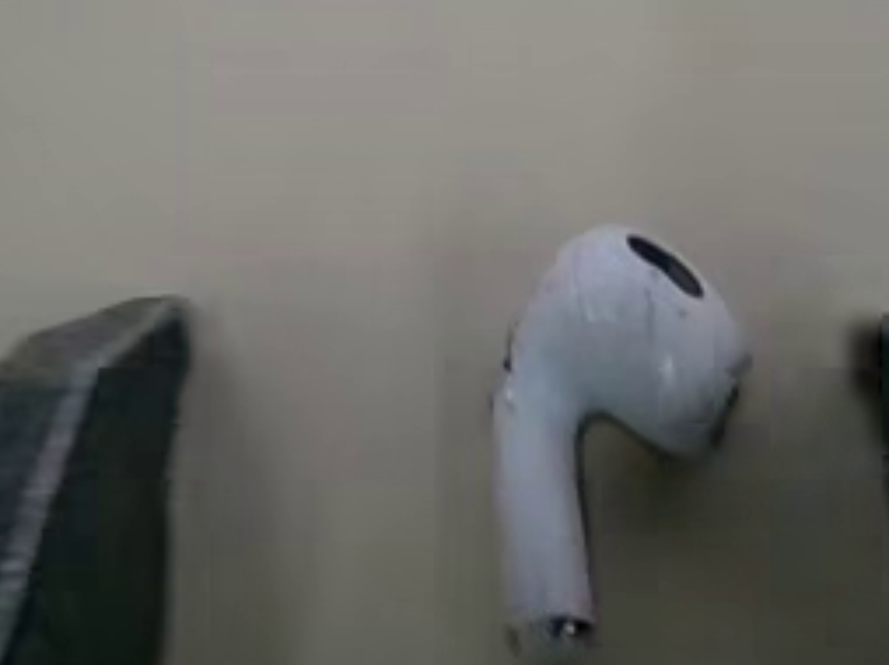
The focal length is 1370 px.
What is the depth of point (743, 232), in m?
0.111
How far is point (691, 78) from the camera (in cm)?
11.7
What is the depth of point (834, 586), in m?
0.098
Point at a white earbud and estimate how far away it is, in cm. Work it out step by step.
Pixel: (617, 327)
Edge pixels: (501, 562), (689, 267)
Size in pixels = √((689 - 501)² + (562 - 267)²) = 350 px
Physical size ≈ 2.4 cm
Distance = focal length × physical size / size in pixels = 1370 × 2.4 / 350 = 9.4 cm
